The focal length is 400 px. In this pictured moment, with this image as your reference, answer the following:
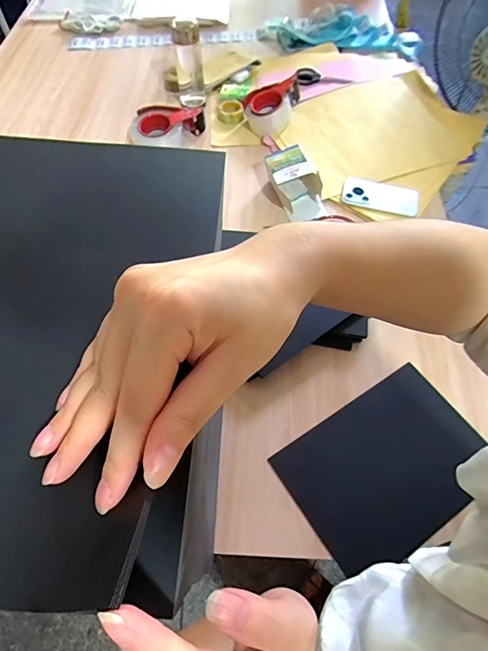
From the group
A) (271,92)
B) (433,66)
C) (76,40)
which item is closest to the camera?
(271,92)

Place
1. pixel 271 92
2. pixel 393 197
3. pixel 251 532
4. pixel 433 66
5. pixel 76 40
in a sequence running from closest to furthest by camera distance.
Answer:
pixel 251 532
pixel 393 197
pixel 271 92
pixel 433 66
pixel 76 40

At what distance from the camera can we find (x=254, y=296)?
0.573ft

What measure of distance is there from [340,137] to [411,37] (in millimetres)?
593

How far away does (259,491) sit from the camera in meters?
0.59

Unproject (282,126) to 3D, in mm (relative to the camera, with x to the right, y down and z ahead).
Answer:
(97, -505, 1034)

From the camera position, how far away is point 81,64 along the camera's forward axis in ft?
4.07

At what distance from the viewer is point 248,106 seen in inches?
40.65

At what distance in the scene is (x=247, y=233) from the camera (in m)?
0.82

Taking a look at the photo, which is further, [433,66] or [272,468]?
[433,66]

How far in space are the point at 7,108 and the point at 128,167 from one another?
1.09 metres

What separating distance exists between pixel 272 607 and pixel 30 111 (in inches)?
52.58

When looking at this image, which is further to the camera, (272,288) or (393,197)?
(393,197)

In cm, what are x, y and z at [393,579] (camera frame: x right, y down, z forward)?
(15.1, 25.7, 40.3)

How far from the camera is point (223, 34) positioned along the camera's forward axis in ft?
4.42

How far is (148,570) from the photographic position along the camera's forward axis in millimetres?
170

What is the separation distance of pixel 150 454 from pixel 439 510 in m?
0.57

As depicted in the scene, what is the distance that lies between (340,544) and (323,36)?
4.841ft

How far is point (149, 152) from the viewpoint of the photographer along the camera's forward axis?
0.32 metres

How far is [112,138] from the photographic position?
43.04 inches

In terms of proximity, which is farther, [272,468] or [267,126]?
[267,126]

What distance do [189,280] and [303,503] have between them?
51.4 cm

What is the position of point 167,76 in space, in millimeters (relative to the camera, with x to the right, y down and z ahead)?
(-215, -702, 1153)
